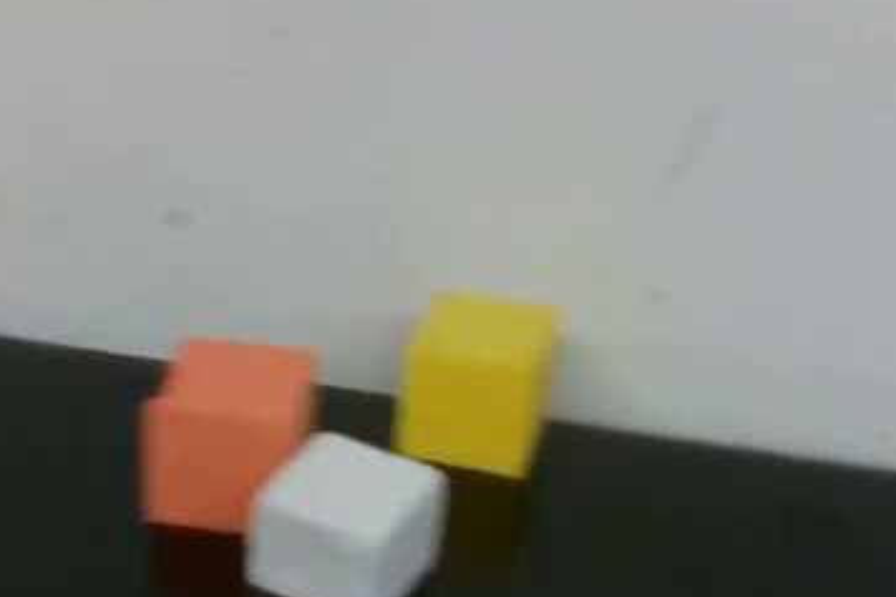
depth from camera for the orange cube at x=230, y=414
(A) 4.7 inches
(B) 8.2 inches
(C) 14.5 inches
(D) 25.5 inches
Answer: C
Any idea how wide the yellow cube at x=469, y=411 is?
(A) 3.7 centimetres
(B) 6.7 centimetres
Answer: A
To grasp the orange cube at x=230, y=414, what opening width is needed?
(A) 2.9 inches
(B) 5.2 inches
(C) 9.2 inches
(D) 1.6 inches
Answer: D
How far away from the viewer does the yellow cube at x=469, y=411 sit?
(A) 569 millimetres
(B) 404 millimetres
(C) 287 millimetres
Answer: B
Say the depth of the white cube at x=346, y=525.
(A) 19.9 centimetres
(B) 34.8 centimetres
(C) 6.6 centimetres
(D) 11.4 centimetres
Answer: B
